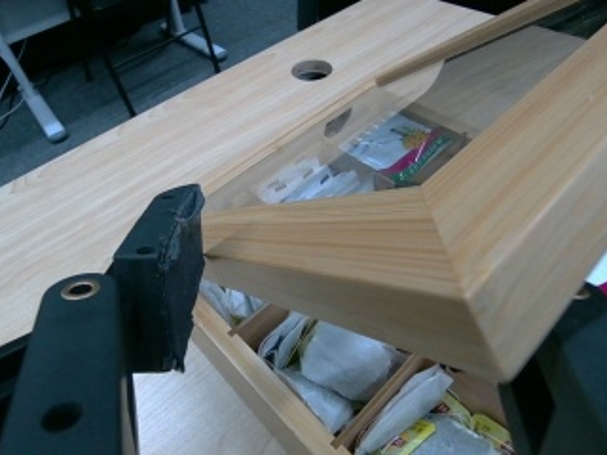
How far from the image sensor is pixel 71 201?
0.373 m

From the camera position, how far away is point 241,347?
0.197m

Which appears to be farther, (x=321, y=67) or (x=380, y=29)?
(x=380, y=29)

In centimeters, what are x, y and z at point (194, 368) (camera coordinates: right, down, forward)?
(-7.2, 9.3, 26.6)

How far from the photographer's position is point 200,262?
0.352ft

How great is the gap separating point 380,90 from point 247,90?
204mm

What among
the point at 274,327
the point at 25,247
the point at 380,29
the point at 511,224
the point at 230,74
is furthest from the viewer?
the point at 380,29

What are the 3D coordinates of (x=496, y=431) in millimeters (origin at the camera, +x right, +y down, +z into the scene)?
(92, 98, 205)

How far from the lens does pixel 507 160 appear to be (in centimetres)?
8.1

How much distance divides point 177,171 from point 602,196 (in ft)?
1.212

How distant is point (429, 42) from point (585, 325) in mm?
540

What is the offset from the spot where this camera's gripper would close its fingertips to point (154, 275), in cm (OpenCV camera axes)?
(-3.0, 0.8, -3.3)

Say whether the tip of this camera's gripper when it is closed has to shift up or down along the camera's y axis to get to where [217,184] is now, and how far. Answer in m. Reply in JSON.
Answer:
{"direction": "up", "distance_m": 0.030}

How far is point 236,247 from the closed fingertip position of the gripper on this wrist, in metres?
0.026

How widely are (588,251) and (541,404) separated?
2.6 centimetres

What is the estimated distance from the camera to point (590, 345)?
0.064 m

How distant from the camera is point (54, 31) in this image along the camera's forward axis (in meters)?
1.802

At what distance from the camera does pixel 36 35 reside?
1.761 m

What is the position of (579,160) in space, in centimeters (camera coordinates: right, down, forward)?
(4.5, -1.1, 7.1)

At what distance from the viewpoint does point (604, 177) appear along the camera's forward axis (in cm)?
7.2

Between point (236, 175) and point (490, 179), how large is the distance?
0.690ft

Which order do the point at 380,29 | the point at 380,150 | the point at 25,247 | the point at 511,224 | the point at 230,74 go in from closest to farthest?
1. the point at 511,224
2. the point at 380,150
3. the point at 25,247
4. the point at 230,74
5. the point at 380,29

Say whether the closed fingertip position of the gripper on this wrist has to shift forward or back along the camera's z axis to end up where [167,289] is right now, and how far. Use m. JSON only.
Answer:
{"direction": "back", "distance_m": 0.031}

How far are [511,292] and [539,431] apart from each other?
0.025 meters

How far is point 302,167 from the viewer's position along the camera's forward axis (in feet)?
0.950

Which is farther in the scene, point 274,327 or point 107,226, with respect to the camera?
point 107,226

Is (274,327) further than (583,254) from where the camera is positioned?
Yes
